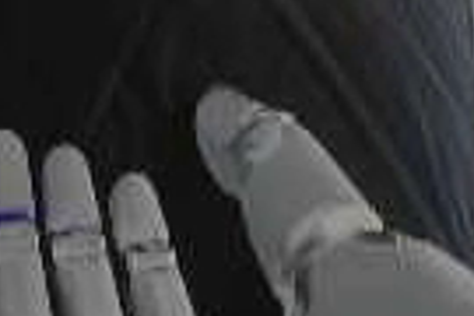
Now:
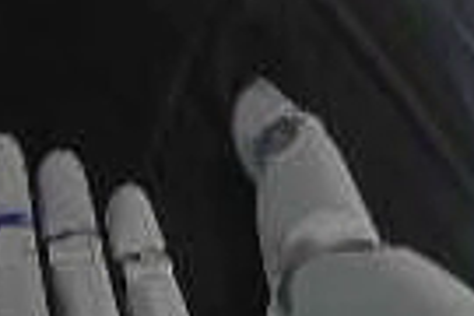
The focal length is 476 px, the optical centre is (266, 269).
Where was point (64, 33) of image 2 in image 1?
[1, 8]
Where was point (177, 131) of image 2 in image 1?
[112, 121]
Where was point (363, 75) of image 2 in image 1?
[313, 82]
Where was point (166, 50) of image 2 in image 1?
[107, 37]
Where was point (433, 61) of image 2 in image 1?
[386, 76]
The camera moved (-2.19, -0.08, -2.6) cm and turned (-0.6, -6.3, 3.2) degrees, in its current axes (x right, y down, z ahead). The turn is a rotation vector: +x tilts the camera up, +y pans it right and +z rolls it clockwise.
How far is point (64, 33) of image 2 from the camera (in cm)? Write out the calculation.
Match in image 1: (1, 8)
Lens distortion: too large to triangulate
Depth: about 55.5 cm
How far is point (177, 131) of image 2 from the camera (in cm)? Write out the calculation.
Match in image 1: (112, 121)
Lens distortion: too large to triangulate
Depth: about 65.5 cm
